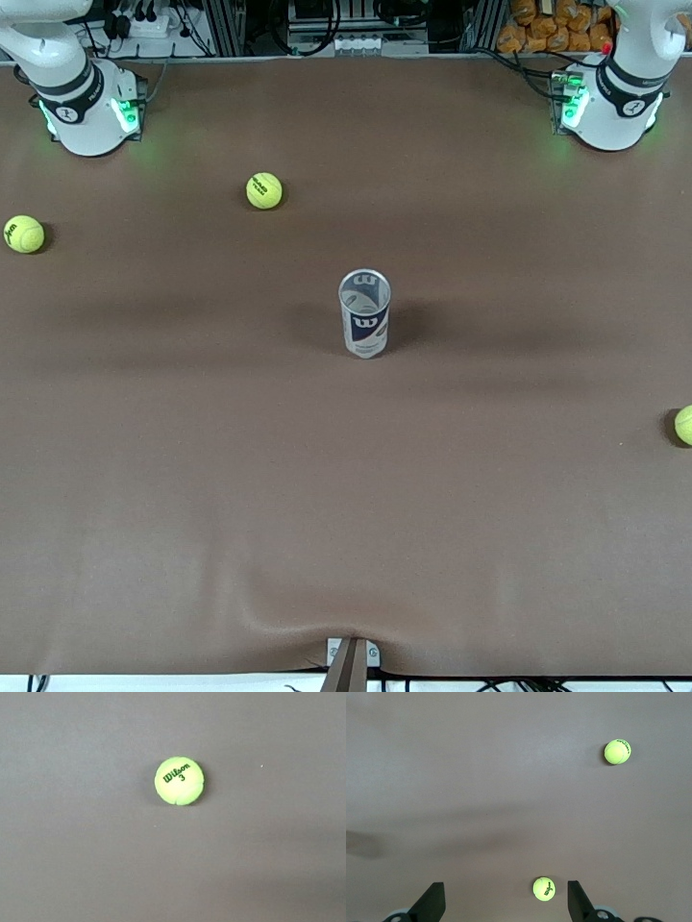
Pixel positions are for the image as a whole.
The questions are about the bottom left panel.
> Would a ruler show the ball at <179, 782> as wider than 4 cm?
Yes.
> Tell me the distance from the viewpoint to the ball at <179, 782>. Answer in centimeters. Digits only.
54.3
